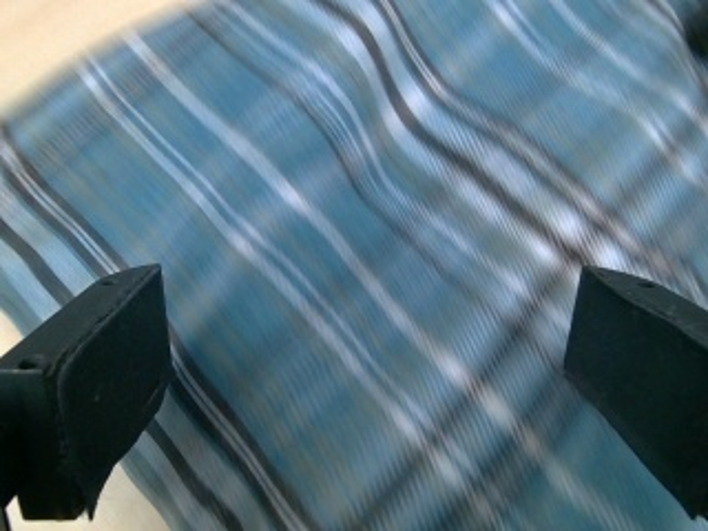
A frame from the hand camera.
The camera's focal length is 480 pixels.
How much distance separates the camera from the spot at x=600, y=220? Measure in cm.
about 11.9 cm
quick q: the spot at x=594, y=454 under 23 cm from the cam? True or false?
true
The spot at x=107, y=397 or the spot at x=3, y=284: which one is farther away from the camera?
the spot at x=3, y=284
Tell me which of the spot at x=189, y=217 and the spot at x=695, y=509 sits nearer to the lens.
the spot at x=695, y=509
